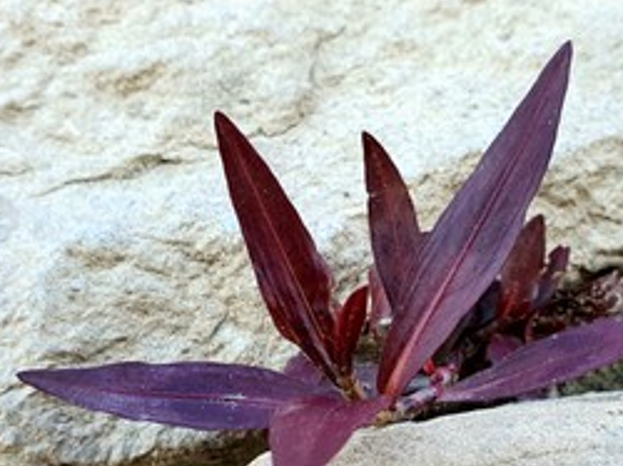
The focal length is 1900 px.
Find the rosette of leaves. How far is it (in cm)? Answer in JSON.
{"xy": [402, 312], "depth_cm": 51.0}
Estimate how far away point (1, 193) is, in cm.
60.0
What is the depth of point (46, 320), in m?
0.57
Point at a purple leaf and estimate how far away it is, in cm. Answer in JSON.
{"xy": [477, 230], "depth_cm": 50.7}
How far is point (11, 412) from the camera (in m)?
0.56
